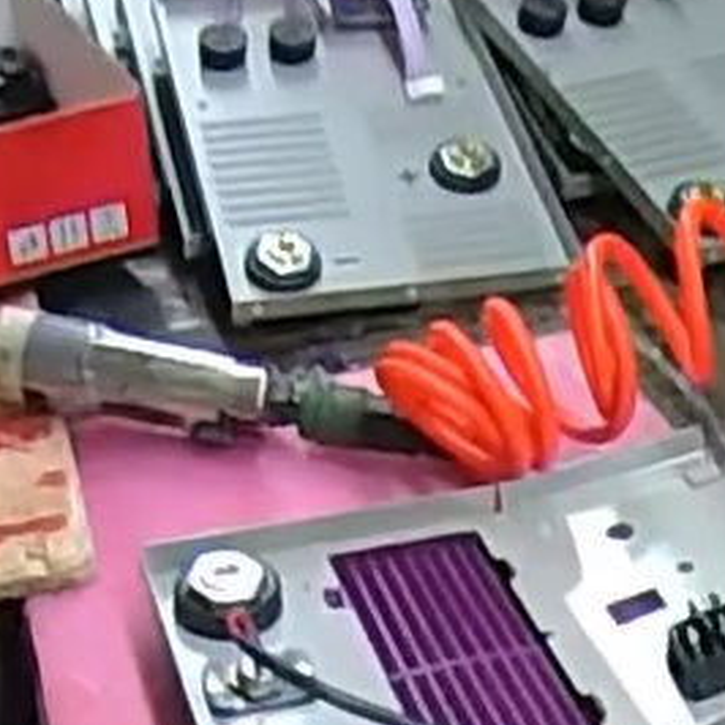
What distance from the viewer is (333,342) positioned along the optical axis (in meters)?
0.809

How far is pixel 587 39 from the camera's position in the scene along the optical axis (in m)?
1.036

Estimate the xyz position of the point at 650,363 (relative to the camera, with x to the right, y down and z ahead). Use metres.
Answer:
(0.138, 0.001, 0.776)

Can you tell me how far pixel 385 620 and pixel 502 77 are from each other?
0.461 metres

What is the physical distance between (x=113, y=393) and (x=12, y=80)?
1.341 feet

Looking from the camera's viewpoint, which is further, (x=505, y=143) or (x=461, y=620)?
(x=505, y=143)

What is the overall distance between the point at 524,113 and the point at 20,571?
0.448 metres

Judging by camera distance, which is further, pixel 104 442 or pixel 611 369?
pixel 104 442

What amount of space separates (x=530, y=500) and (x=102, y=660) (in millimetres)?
184

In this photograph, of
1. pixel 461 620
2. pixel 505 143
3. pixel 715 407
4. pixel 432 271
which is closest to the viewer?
pixel 461 620

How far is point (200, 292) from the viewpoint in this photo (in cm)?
87.5

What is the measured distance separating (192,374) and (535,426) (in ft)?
0.516

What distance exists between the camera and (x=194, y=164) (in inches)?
35.86

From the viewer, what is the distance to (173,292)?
34.65 inches

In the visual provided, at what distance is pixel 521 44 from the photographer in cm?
99.8

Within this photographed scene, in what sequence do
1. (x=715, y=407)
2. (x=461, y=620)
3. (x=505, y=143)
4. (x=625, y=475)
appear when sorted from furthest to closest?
(x=505, y=143), (x=715, y=407), (x=625, y=475), (x=461, y=620)

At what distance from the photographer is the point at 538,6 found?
1000mm

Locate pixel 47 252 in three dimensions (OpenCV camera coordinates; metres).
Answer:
(-0.167, -0.058, 0.840)

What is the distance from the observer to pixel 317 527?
61.6 centimetres

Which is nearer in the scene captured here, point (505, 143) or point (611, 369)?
point (611, 369)

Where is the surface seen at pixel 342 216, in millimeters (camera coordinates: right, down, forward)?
(-12, -81, 898)

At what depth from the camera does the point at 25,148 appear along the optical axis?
0.818 meters

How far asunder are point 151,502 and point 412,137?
0.324m
